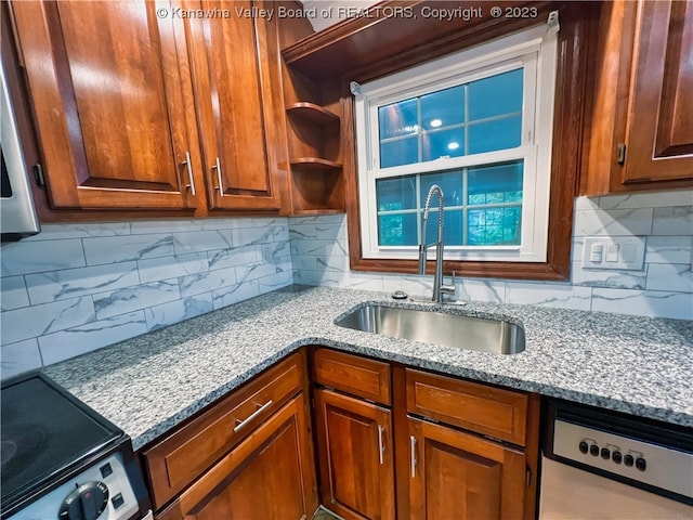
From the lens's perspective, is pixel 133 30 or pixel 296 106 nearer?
pixel 133 30

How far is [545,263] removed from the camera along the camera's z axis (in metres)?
1.20

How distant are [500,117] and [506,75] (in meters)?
0.17

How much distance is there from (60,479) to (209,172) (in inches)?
33.8

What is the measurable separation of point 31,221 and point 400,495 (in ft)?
4.39

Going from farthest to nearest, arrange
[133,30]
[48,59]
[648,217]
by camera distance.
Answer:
1. [648,217]
2. [133,30]
3. [48,59]

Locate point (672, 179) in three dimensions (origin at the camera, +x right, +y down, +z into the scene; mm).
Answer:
(824, -204, 718)

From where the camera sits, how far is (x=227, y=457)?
2.66 ft

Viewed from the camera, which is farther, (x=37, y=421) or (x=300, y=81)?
(x=300, y=81)

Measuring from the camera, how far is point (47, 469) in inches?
20.2

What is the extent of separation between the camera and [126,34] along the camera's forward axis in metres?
0.80

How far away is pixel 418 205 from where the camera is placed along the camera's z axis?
58.8 inches

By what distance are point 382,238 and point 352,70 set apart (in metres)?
0.88

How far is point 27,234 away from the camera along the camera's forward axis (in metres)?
0.63

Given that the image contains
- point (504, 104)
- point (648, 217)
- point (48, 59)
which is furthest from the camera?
point (504, 104)

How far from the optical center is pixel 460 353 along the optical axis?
87cm

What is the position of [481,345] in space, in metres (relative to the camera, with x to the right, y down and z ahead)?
(0.59, 0.37, 1.25)

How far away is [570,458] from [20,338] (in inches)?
62.0

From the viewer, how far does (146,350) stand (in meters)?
1.00

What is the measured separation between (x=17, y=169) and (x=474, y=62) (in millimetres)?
1525

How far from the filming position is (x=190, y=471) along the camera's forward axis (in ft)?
2.38

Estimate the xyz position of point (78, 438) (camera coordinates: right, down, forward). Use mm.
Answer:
(-554, 368, 588)

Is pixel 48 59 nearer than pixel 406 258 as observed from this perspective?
Yes
